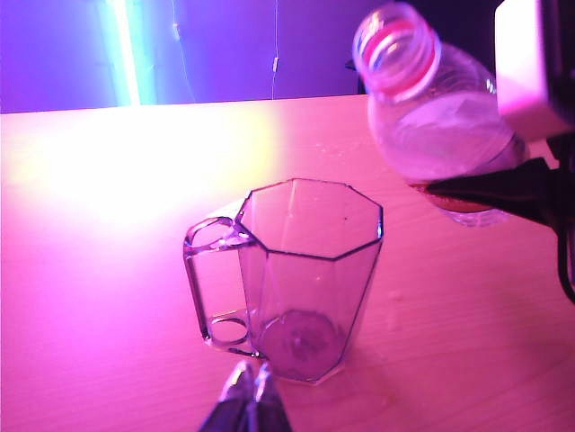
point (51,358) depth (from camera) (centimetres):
25.7
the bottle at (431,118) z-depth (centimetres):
19.5
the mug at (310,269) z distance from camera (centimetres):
18.8
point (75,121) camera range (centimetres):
59.9
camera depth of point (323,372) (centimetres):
24.5
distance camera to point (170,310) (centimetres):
29.5
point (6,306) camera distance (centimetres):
29.2
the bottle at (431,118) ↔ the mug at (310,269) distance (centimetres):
9.2
